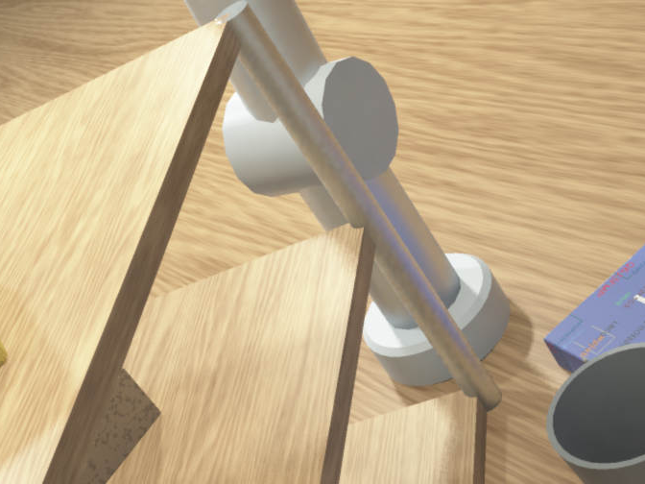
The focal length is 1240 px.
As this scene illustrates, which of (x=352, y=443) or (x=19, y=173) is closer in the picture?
(x=19, y=173)

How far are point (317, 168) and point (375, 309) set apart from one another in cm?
18.9

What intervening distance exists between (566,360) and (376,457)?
124 millimetres

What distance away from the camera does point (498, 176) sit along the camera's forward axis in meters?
0.922

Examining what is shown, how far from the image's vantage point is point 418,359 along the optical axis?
0.761 m

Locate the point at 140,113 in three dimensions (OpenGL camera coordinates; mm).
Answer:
(-83, 58, -563)

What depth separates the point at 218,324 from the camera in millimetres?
665

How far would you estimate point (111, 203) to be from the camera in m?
0.502

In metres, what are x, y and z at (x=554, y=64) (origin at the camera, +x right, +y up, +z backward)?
(0.186, 0.142, -1.004)

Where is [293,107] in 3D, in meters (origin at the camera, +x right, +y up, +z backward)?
(-0.015, 0.068, -0.623)

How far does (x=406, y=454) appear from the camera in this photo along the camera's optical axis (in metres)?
0.721

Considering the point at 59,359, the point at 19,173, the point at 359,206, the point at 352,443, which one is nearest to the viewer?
the point at 59,359

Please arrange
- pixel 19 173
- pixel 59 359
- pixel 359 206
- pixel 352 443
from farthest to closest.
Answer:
1. pixel 352 443
2. pixel 359 206
3. pixel 19 173
4. pixel 59 359

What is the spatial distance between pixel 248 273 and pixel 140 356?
0.246 ft

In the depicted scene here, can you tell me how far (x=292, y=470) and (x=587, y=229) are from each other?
0.352 metres

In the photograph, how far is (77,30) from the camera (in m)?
1.835

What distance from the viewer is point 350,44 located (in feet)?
4.111

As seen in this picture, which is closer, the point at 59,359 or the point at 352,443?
the point at 59,359

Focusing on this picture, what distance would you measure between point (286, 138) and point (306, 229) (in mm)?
326

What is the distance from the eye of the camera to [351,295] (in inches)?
24.34

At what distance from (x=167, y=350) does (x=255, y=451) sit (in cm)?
12.7

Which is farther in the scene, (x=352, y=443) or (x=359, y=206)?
(x=352, y=443)

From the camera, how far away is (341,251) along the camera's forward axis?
0.656m
